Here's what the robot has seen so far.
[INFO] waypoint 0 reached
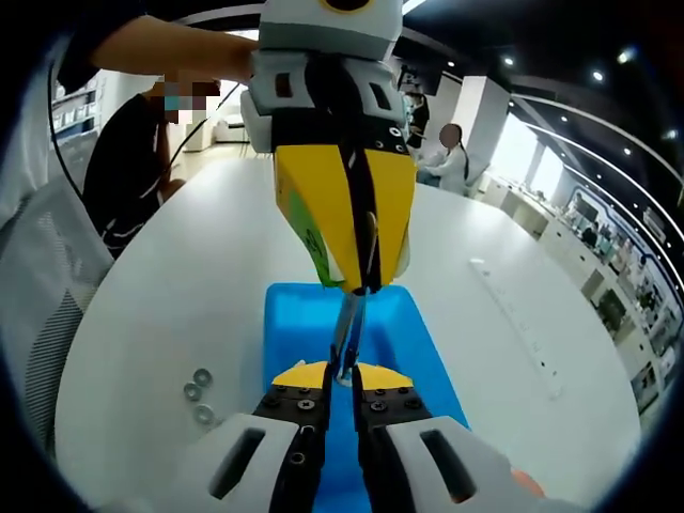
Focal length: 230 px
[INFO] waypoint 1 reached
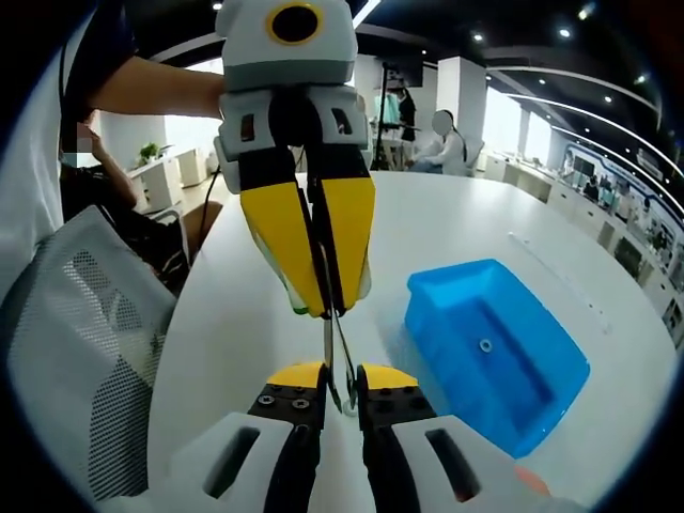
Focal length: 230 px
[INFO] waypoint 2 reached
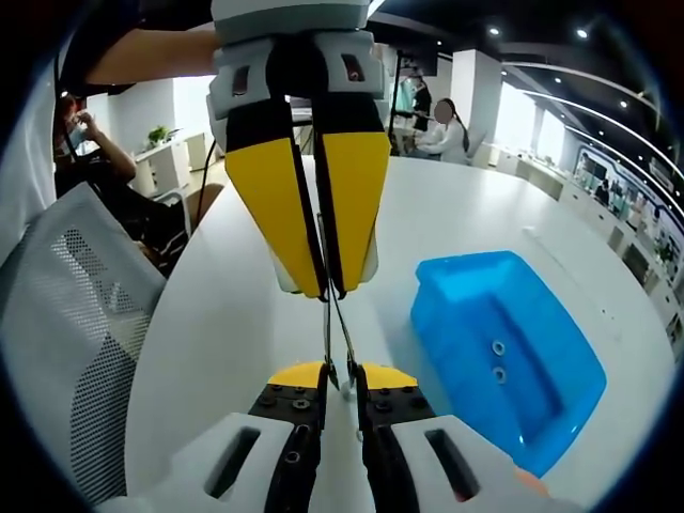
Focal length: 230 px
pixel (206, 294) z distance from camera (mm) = 188
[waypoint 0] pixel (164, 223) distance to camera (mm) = 273
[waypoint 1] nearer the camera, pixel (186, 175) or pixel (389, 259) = pixel (389, 259)
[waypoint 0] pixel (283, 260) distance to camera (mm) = 273
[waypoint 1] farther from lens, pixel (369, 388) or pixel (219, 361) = pixel (219, 361)
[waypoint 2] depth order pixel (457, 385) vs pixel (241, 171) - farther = pixel (457, 385)
